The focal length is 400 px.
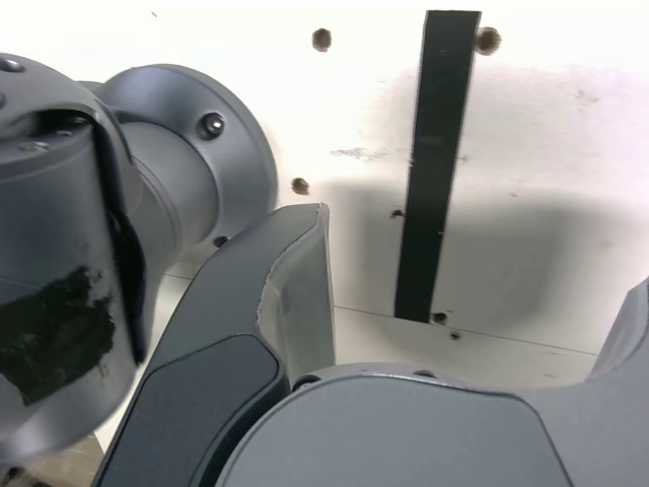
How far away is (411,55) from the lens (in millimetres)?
157

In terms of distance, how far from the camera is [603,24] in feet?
0.448

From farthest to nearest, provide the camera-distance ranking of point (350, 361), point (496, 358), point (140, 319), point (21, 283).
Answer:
1. point (350, 361)
2. point (496, 358)
3. point (140, 319)
4. point (21, 283)

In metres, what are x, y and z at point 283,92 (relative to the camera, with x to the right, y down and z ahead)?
(-0.017, -0.068, 0.179)

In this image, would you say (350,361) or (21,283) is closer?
(21,283)

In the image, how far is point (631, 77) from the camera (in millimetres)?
142

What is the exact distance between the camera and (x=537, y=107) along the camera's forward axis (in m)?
0.154

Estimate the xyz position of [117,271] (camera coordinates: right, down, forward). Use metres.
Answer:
(-0.068, 0.009, 0.130)

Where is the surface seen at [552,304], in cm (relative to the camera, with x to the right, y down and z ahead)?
(11.4, 3.0, 19.5)

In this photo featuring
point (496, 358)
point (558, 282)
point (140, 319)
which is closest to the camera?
point (140, 319)

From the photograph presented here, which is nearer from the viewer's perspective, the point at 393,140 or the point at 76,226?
the point at 76,226

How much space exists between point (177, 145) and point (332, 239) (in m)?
0.088

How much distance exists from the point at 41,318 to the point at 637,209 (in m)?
0.217

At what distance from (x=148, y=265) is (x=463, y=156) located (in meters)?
0.135

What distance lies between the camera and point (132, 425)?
0.063 m

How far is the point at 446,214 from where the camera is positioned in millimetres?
186

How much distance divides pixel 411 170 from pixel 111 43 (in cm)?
15.6

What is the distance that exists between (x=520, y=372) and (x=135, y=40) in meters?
0.264

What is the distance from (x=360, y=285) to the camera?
0.724ft

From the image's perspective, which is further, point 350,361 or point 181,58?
point 350,361

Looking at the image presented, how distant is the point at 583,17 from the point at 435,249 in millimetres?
107

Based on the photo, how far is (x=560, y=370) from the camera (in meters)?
0.213

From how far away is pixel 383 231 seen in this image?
20.0cm
